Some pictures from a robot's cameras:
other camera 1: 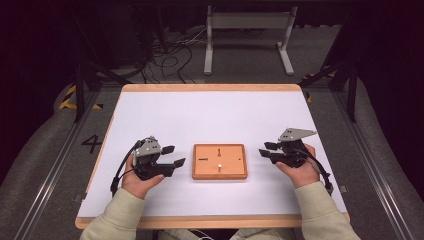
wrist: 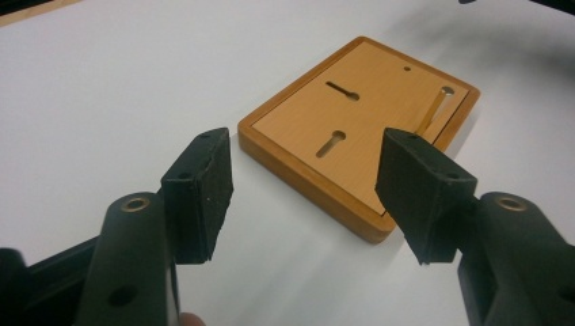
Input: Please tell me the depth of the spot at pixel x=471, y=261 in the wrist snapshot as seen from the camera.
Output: 7.0cm.
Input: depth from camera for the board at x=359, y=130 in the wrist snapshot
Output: 21.1cm.
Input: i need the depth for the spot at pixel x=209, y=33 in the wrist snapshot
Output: 31.5cm.
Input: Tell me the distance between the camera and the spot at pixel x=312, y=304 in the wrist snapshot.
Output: 15.7cm.
